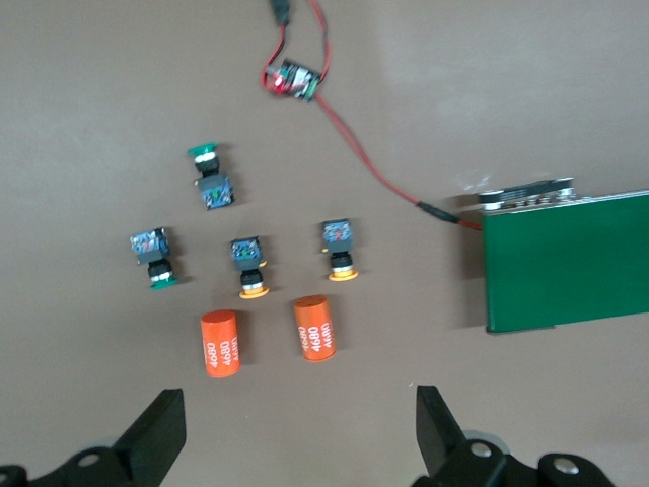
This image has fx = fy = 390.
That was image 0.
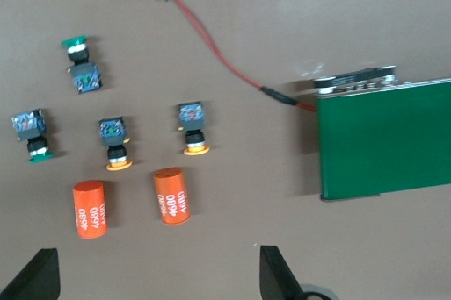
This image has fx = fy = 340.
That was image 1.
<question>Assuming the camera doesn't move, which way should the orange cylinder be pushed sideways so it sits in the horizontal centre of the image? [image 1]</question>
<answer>right</answer>
